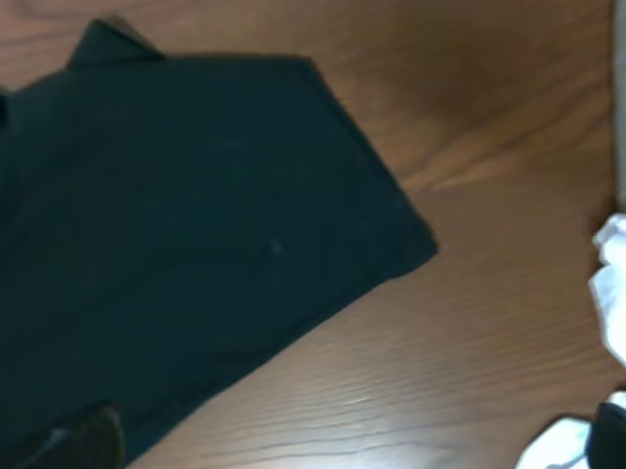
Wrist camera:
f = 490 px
If the robot shifts sideways to the camera's right, does it go toward or away from the black cloth at (145, 211)?
Away from

Does the black cloth at (145, 211) come before or after the image centre in a right-to-left scan?
After

